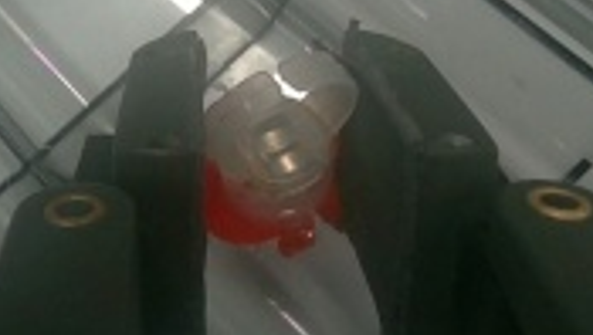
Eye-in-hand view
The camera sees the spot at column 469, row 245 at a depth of 3.1 in.
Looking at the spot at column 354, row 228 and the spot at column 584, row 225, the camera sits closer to the spot at column 584, row 225.
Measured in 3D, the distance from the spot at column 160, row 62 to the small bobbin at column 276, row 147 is 0.7 in.
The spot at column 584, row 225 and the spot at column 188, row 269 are 1.6 in apart.
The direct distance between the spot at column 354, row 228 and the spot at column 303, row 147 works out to 0.5 in.
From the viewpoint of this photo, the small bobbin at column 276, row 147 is 3.6 in away.
